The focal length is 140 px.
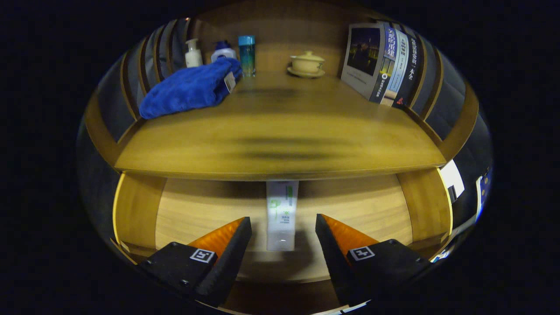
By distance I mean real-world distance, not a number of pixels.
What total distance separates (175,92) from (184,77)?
0.218ft

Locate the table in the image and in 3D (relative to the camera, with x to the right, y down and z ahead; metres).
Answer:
(280,144), at (-0.004, -0.021, 0.136)

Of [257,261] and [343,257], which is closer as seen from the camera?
[343,257]

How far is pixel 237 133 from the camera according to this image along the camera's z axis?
14.6cm

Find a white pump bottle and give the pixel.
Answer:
(193, 53)

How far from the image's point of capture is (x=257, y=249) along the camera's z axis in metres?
0.172

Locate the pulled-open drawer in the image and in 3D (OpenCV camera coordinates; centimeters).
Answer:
[197, 206], at (-15.2, 8.5, 20.6)

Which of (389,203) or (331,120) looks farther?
(389,203)

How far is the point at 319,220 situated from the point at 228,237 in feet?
0.306

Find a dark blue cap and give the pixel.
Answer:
[221,45]

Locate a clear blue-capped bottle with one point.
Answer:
[246, 54]

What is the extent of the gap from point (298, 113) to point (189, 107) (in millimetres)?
161

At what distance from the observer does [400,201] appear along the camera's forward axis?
0.221 metres

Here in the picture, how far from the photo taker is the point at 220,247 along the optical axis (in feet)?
0.266

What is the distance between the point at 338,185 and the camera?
9.66 inches

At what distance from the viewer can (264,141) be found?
0.455ft

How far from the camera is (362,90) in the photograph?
23.5cm

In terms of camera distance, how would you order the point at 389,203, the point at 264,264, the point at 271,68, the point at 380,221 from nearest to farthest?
the point at 264,264 < the point at 380,221 < the point at 389,203 < the point at 271,68

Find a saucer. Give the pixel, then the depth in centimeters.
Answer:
(306, 74), 26.5 centimeters

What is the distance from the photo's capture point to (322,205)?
0.726ft

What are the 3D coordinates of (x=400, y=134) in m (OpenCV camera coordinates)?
(0.179, -0.052, 0.161)

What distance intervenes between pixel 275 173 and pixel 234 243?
75mm

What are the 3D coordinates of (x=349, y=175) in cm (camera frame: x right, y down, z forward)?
(6.0, 1.3, 12.3)
